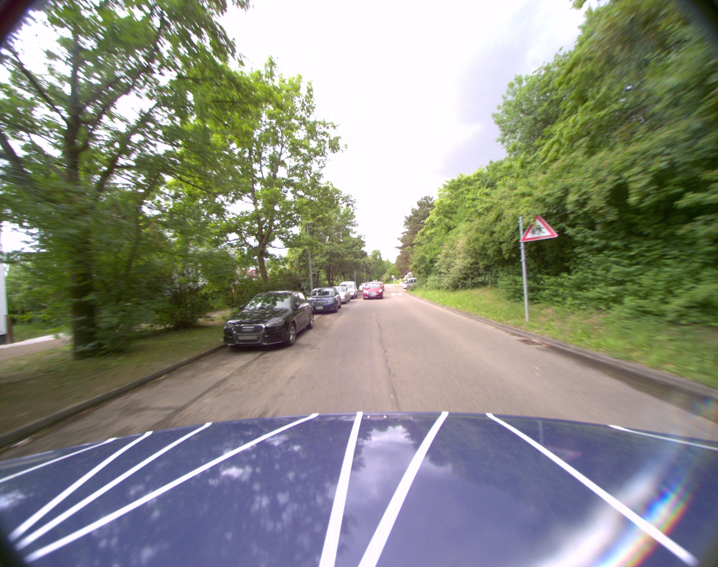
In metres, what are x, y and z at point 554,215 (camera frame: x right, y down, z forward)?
(5.38, -1.96, 6.99)

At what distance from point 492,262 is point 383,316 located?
19.0 feet

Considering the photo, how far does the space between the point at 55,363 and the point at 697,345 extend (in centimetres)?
1230

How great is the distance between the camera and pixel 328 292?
1641cm

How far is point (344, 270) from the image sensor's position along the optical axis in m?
40.2

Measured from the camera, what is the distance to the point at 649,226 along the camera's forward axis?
518cm

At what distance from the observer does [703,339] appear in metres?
4.16

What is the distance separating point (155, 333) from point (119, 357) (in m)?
3.82

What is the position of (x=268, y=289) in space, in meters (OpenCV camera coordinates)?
(-4.26, 0.15, 11.73)

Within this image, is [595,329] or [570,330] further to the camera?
[570,330]

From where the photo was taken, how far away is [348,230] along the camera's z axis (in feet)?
109

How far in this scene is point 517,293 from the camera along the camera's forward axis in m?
9.58

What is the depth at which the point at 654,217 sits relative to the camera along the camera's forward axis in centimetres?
490

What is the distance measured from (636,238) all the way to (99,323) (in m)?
11.5

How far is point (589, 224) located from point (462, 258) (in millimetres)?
9672

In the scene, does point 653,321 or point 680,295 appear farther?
point 653,321

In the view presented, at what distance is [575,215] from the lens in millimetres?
5696

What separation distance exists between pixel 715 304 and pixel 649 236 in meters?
2.00

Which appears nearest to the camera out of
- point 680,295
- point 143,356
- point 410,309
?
point 680,295

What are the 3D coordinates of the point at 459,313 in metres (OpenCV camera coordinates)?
(4.55, 1.24, 11.59)

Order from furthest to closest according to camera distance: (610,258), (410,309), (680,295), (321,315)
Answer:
1. (410,309)
2. (321,315)
3. (610,258)
4. (680,295)

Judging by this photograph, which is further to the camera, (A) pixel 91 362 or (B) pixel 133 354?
(B) pixel 133 354

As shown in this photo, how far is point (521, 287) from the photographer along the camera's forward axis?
8594 mm
